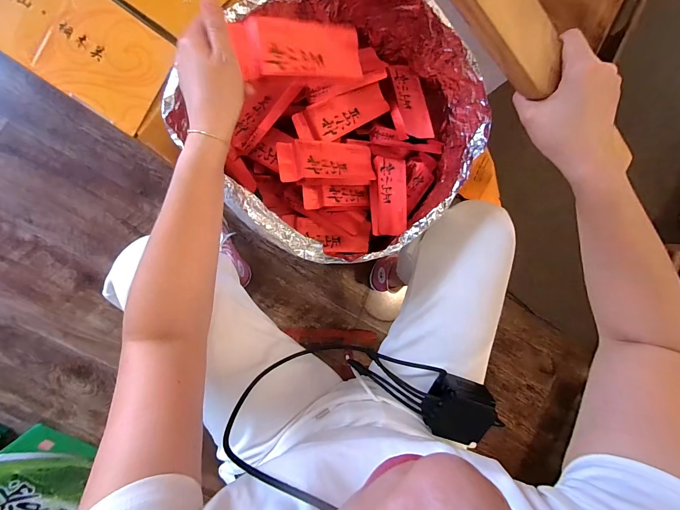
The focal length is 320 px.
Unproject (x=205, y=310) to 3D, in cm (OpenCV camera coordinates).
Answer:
(-14.1, 5.8, 33.5)

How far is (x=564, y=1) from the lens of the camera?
1.583 feet

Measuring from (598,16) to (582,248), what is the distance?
16.39 inches

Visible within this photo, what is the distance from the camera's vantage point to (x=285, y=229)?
393 mm

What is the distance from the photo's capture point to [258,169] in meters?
0.49

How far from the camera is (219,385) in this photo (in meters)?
0.38

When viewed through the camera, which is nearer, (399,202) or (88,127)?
(399,202)

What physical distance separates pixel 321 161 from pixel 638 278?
361mm

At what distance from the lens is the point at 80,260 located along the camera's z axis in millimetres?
746

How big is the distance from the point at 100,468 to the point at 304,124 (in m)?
0.41

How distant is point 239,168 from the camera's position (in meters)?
0.42

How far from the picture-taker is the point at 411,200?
0.53 metres

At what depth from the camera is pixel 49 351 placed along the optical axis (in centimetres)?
73.8

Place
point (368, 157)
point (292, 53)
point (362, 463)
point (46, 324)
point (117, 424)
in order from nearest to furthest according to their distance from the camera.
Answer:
point (117, 424), point (362, 463), point (292, 53), point (368, 157), point (46, 324)

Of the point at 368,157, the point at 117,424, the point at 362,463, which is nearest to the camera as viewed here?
the point at 117,424

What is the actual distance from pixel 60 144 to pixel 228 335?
2.342ft

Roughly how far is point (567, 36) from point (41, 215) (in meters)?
1.01

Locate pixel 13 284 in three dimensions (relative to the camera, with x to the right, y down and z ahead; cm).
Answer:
(-74.3, 6.6, 72.7)

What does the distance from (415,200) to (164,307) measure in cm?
40.0

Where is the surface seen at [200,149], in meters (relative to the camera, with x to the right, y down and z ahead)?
(-0.129, -0.098, 0.296)

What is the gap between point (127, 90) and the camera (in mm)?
488

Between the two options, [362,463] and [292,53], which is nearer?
[362,463]

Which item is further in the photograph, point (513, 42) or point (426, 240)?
point (426, 240)
